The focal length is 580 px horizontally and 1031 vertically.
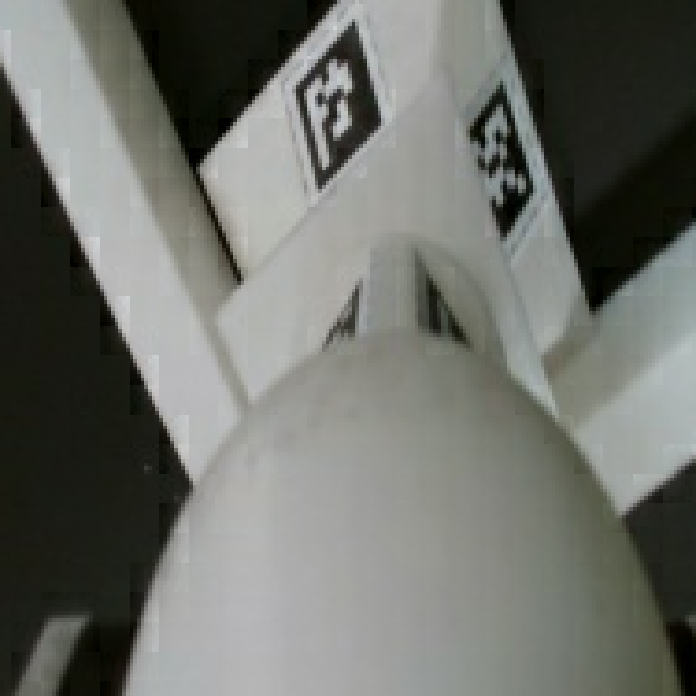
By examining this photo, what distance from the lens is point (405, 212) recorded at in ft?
0.378

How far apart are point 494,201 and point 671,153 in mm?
57

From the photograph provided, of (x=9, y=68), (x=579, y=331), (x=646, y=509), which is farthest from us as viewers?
(x=646, y=509)

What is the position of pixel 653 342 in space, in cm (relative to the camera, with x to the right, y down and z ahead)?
(8.2, -0.1, 15.8)

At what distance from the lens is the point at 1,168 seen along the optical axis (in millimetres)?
186

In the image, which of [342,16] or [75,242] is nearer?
[342,16]

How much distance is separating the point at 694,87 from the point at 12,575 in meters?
0.248

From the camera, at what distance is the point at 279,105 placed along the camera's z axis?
0.546 ft

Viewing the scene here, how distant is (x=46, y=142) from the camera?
0.153 metres

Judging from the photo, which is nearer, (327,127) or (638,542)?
(327,127)

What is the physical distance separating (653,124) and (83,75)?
0.511ft

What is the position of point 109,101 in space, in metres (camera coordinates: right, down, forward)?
(-0.062, -0.036, 0.151)

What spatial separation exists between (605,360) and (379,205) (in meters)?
0.085

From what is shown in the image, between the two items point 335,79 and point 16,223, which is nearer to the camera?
point 335,79

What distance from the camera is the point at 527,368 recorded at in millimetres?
120

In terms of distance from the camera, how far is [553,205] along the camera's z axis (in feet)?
0.542

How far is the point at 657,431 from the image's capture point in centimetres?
15.6

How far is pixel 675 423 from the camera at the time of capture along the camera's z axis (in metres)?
0.155

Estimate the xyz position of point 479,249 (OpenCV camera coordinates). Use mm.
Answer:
(26, -11, 115)

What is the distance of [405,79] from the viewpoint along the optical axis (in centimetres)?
15.1

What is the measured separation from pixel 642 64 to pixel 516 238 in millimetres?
46

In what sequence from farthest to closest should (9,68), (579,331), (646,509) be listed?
(646,509) → (579,331) → (9,68)

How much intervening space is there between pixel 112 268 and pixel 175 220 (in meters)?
0.018
